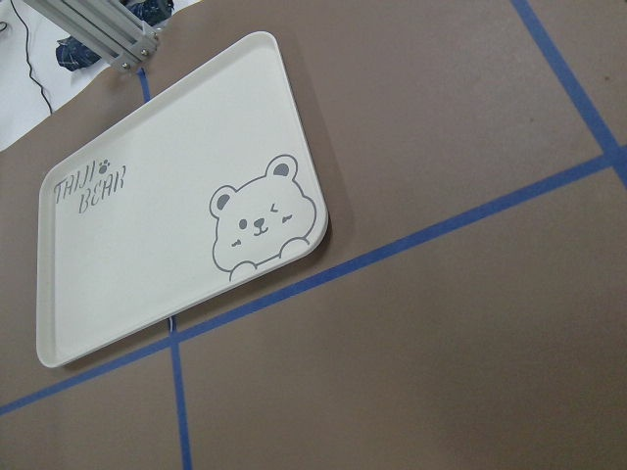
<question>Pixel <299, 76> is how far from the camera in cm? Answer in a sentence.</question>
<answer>The camera is 45.3 cm from pixel <299, 76>.</answer>
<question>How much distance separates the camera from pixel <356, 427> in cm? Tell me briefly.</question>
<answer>Close to 32.9 cm.</answer>
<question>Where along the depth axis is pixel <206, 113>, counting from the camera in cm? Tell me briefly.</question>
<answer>Looks like 50.2 cm.</answer>
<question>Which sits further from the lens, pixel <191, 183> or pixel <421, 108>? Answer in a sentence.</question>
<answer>Pixel <191, 183> is the more distant one.</answer>
